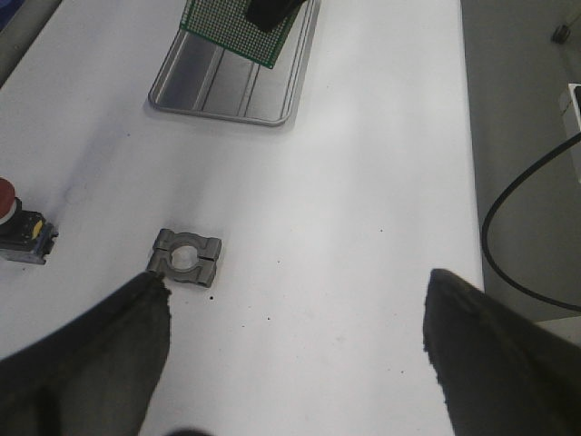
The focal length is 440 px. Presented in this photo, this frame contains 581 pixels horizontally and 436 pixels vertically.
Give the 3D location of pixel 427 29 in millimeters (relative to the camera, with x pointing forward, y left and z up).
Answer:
(535, -162, 201)

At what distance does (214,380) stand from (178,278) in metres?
0.081

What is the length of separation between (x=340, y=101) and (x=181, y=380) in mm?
305

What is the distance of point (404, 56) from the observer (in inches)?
20.01

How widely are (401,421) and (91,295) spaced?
24.8 cm

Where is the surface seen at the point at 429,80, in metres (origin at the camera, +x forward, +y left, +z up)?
(0.488, -0.151, 0.128)

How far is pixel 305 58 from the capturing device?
1.652 ft

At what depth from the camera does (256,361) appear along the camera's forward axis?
0.327 meters

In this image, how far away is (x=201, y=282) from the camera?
0.347 m

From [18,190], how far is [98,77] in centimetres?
14.8

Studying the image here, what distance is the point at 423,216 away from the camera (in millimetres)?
395

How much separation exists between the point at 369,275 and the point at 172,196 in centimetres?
18.7

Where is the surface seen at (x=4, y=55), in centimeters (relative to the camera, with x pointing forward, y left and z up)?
(46.6, 29.7, 14.7)

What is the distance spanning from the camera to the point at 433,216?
39.6cm

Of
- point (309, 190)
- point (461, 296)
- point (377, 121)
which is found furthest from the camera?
point (377, 121)

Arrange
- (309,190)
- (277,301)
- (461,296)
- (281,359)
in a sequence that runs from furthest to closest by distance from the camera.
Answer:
(309,190) > (277,301) > (281,359) > (461,296)

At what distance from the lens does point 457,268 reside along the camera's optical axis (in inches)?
14.54

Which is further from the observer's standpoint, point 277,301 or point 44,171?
point 44,171

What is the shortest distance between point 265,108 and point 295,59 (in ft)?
0.264

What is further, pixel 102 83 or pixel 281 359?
pixel 102 83

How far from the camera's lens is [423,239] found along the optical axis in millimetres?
383

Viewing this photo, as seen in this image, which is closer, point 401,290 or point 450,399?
point 450,399

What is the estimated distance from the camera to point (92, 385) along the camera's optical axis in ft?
0.253
